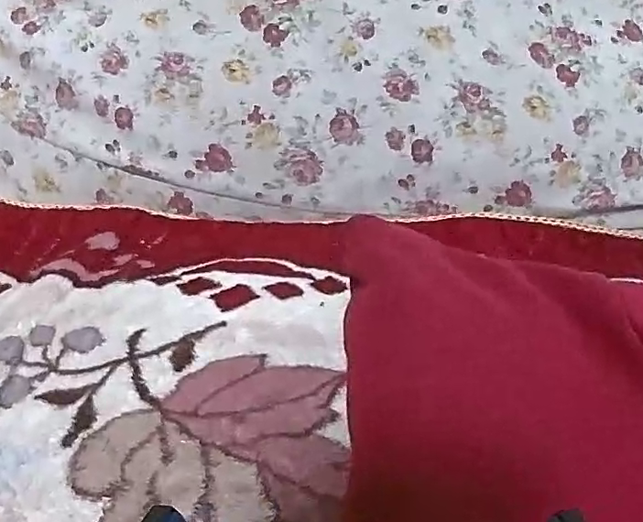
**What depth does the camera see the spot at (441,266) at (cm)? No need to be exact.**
23 cm.

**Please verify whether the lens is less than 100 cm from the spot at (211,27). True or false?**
True.

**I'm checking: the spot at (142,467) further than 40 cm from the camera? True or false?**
False.

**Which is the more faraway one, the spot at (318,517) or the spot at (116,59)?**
The spot at (116,59).

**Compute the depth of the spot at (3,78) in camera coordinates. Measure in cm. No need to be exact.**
48 cm.

